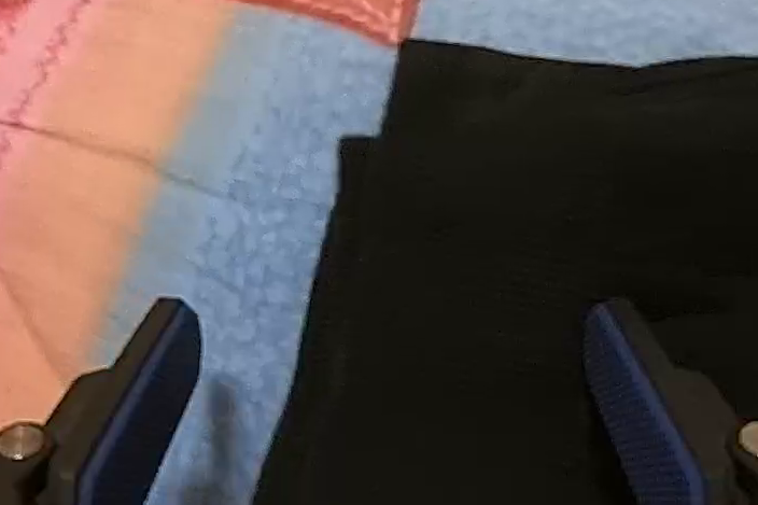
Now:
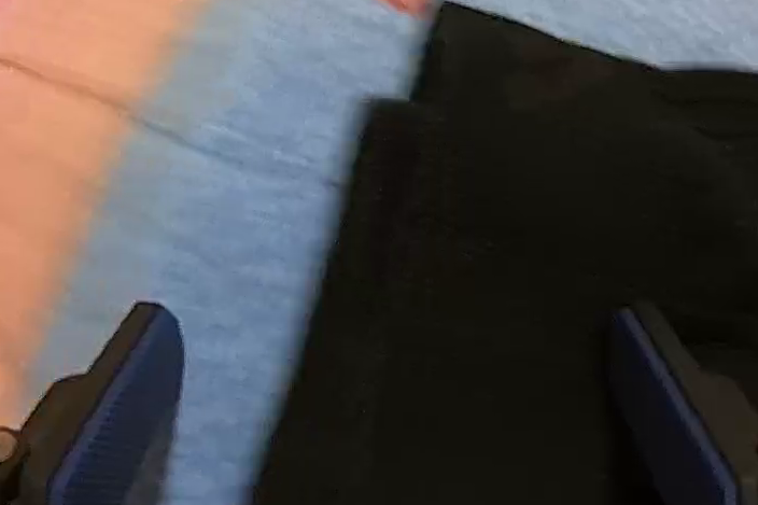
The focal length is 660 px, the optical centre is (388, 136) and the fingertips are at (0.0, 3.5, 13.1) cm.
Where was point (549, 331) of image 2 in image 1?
[528, 332]
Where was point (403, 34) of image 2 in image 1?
[389, 71]
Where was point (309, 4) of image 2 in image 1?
[304, 53]
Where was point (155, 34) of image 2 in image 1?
[173, 97]
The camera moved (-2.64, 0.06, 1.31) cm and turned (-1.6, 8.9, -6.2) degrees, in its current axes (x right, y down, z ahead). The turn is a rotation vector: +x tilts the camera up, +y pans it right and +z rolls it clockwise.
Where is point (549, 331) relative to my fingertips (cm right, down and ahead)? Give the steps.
In image 1: (528, 332)
Lens distortion: small
Without the rotation = (528, 332) rotated by (1.6, -8.9, 6.2) degrees = (403, 317)
Parallax in x = 403 − 549 = -146 px
Pixels from centre = 403 − 388 = 15 px
Depth = (focal length × move right − pixels from centre × move ahead) ÷ parallax = (660 × (-2.64) − 15 × 1.31) ÷ (-146) = (-1742.4 − 19.65) ÷ (-146) = -1762.05 ÷ (-146) = 12.1 cm
Right of the camera ≈ 3.1 cm
Down from the camera ≈ 3.8 cm
From the fingertips = (right, down, depth) − fingertips = (3.1, 3.8, 12.1) − (0.0, 3.5, 13.1) = (3.1, 0.3, -1.0) cm
Would the fingertips close on that exact spot? maybe
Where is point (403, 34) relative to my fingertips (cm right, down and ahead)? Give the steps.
In image 1: (389, 71)
Lens distortion: small
Without the rotation = (389, 71) rotated by (1.6, -8.9, 6.2) degrees = (294, 46)
Parallax in x = 294 − 403 = -109 px
Pixels from centre = 294 − 388 = -94 px
Depth = (focal length × move right − pixels from centre × move ahead) ÷ parallax = (660 × (-2.64) − (-94) × 1.31) ÷ (-109) = (-1742.4 − (-123.14)) ÷ (-109) = -1619.26 ÷ (-109) = 14.9 cm
Right of the camera = (x − centre x) × depth ÷ focal length = (403 − 388) × 14.9 ÷ 660 = 0.3 cm
Down from the camera = (y − centre y) × depth ÷ focal length = (34 − 136) × 14.9 ÷ 660 = -2.3 cm
From the fingertips = (right, down, depth) − fingertips = (0.3, -2.3, 14.9) − (0.0, 3.5, 13.1) = (0.3, -5.8, 1.8) cm
Would the fingertips close on that exact spot? no
